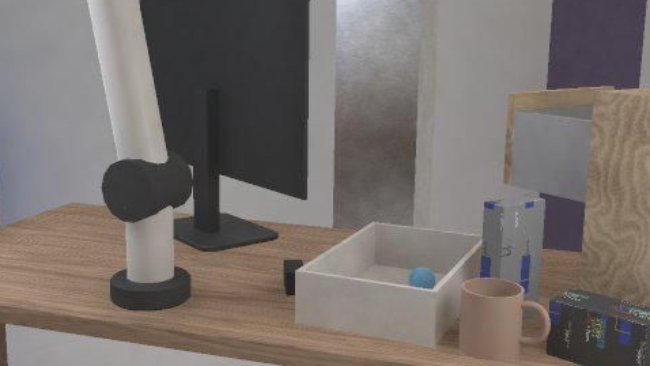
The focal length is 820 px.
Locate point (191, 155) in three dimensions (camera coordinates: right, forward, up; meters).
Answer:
(-0.265, 1.618, 0.054)

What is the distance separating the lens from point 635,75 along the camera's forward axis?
8.753ft

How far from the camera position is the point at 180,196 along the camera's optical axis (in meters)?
1.194

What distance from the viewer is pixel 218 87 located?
4.950 feet

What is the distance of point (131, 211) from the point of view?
3.774 ft

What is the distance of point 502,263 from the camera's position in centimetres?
110.9

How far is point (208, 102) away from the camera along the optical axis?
149.8cm

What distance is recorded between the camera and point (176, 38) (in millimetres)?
1612

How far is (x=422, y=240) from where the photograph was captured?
1.350 m

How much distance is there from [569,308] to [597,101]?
10.77 inches

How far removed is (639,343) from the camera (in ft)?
3.120

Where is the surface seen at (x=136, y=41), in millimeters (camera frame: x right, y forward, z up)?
(-263, 1145, 198)

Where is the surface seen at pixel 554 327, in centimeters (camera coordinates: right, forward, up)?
(28.9, 102.5, -18.2)
